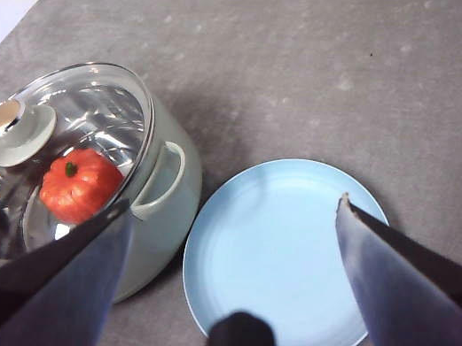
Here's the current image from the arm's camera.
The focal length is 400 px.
In this image, how far are the gripper's fingertips from the lid near (95,106)? Answer in a sentence.

Measured from the fingertips, the lid near (95,106) is 39.4 centimetres away.

In this image, how far are the gripper's fingertips from the pumpkin near (81,180)? Answer in a sentence.

Measured from the fingertips, the pumpkin near (81,180) is 30.9 centimetres away.

In this image, how far are the gripper's fingertips from the blue plate near (262,253)? Answer in a sentence.

Measured from the fingertips, the blue plate near (262,253) is 28.5 centimetres away.

